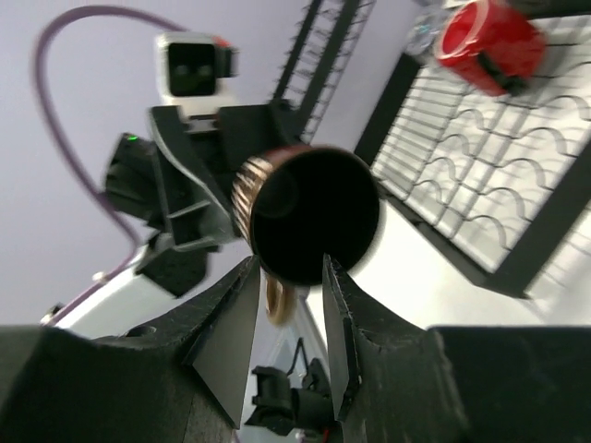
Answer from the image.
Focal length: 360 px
To set a cup down right next to the red mug, which side of the image should it go on, right or left?
Right
Panning which way, left or right, would be a mistake if you want the red mug centred in the shot?
Left
Would the lens need a shorter focus distance for the red mug than for the tan cup?
No
